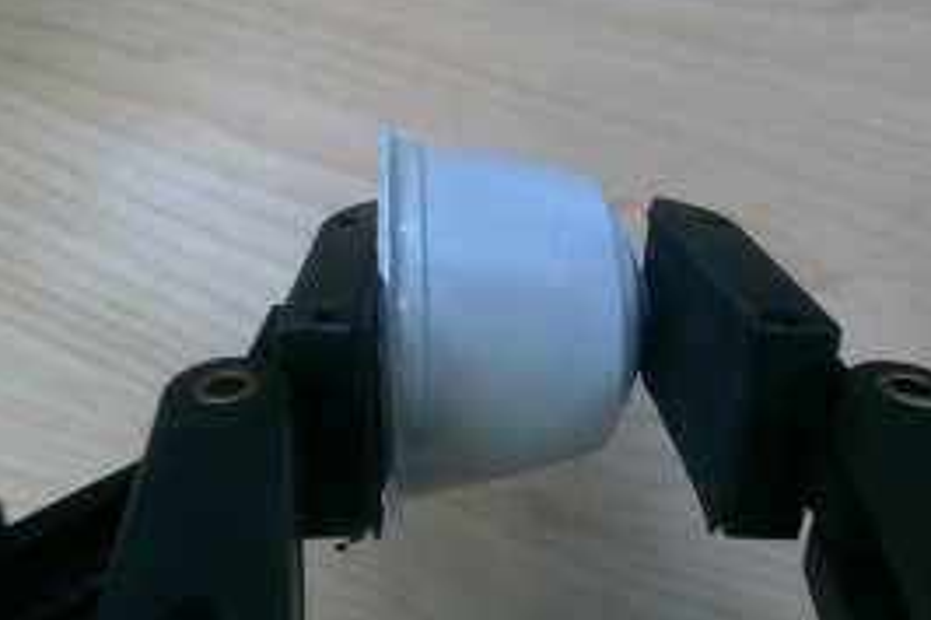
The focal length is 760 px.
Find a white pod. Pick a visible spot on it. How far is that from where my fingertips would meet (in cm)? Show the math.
Where the fingertips would meet: pixel (507, 275), depth: about 11.2 cm
White pod: pixel (512, 292), depth: about 8.7 cm
Forward = object depth - fingertip depth = 8.7 - 11.2 = -2.5 cm
Right of the fingertips: about -0.1 cm
Down from the fingertips: about 0.1 cm
Distance = sqrt(forward^2 + right^2 + down^2) = sqrt((-2.5)^2 + (-0.1)^2 + 0.1^2) = 2.5 cm
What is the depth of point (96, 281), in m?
0.177
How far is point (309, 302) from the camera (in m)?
0.077
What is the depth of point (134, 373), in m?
0.165
